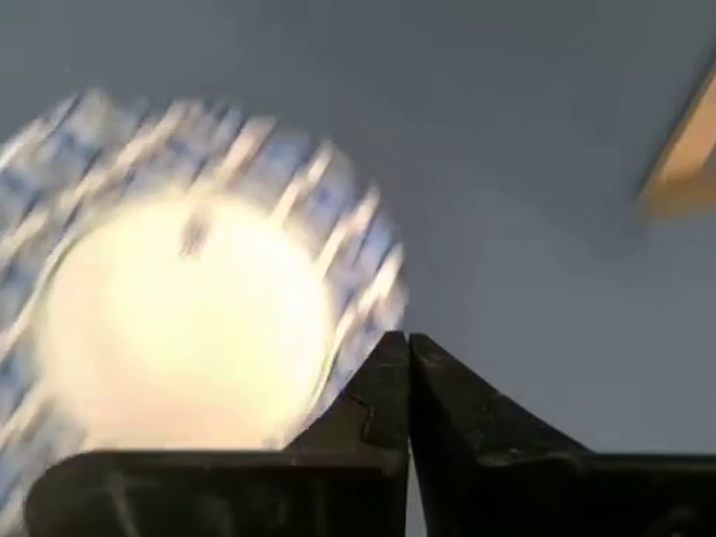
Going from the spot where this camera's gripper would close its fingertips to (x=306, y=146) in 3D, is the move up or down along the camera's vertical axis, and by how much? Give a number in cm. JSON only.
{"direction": "up", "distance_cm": 7.4}

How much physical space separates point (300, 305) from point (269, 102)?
0.313ft

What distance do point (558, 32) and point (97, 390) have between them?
278 millimetres

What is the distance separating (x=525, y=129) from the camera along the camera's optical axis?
0.24m

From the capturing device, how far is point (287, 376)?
0.680ft

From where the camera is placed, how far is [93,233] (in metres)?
0.20

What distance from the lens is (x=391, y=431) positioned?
0.06 meters

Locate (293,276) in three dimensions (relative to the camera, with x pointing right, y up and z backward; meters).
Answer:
(-0.028, -0.004, -0.211)

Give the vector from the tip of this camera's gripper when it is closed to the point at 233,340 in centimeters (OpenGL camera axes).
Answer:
(-6.5, -1.3, -9.7)

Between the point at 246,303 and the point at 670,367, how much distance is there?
20.8 centimetres

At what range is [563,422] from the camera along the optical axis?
227 mm

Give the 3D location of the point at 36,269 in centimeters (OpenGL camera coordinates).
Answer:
(-13.2, 0.0, -19.8)

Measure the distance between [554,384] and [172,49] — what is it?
0.24m

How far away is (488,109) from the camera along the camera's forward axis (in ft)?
0.78

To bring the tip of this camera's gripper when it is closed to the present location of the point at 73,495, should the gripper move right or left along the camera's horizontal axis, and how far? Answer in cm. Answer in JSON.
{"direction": "left", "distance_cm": 3.2}

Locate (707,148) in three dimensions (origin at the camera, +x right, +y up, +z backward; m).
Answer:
(0.184, 0.063, -0.248)

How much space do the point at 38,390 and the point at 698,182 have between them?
313 mm

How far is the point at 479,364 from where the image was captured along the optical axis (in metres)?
0.23

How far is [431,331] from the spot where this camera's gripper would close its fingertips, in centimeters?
11.6

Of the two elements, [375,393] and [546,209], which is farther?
[546,209]

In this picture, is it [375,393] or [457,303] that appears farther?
[457,303]

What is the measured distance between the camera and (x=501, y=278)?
23.1 cm

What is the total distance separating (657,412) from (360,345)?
0.500 ft

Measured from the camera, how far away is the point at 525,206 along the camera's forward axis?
23.6 centimetres

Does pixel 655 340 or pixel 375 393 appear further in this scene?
pixel 655 340
